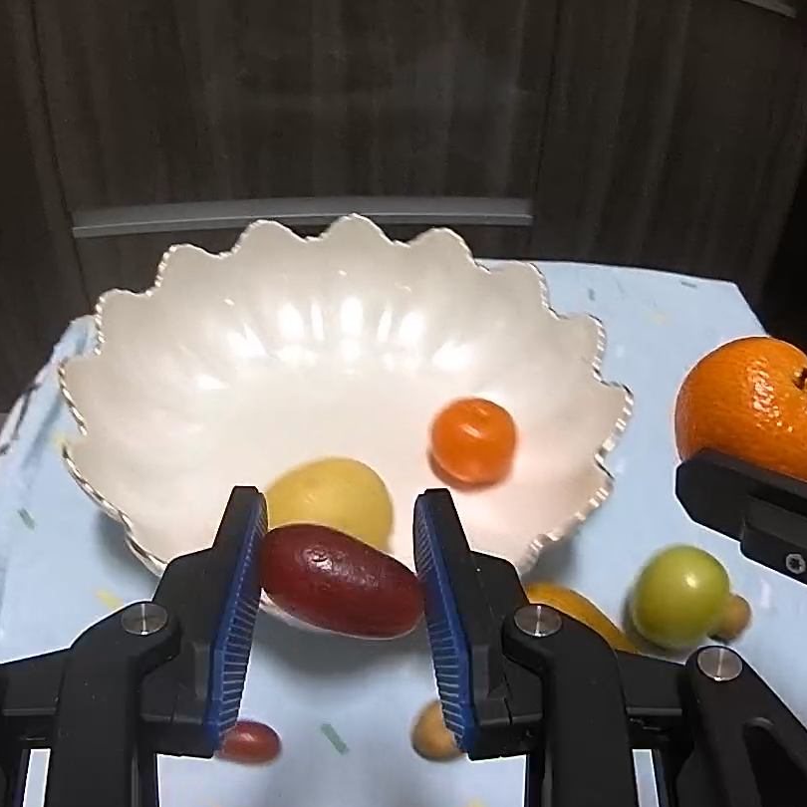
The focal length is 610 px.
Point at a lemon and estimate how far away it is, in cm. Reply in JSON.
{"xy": [338, 493], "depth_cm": 24.1}
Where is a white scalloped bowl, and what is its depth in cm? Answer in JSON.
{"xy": [260, 359], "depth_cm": 38.7}
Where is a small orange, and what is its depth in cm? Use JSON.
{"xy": [753, 399], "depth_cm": 11.3}
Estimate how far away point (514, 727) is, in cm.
6.1
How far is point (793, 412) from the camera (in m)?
0.108
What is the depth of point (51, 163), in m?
0.661
